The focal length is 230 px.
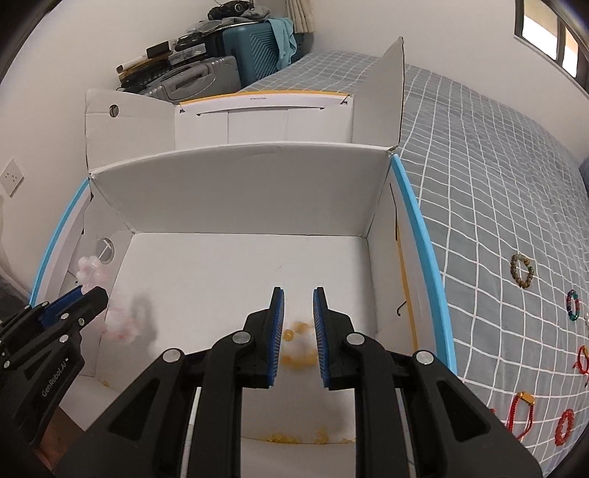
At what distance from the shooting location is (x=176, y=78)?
0.48 meters

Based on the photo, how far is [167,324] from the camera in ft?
0.66

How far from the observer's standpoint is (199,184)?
20.1 centimetres

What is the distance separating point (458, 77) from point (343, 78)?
0.57 metres

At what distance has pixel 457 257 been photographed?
23.6cm

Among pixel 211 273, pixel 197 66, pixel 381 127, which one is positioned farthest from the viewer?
pixel 197 66

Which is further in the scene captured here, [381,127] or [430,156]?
[430,156]

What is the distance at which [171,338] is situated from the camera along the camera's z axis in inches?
7.55

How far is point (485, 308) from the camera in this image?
0.631 feet

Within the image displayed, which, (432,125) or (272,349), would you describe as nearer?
(272,349)

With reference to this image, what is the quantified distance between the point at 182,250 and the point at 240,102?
282 mm

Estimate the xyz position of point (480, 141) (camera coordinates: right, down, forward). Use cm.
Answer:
(51.3, -27.8, 44.8)

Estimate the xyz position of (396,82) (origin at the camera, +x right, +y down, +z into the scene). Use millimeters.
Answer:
(85, -139, 152)

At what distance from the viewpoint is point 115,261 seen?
229 millimetres

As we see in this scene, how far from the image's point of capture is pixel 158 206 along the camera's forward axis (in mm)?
226

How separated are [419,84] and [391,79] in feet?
2.41

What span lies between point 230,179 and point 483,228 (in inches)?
13.77
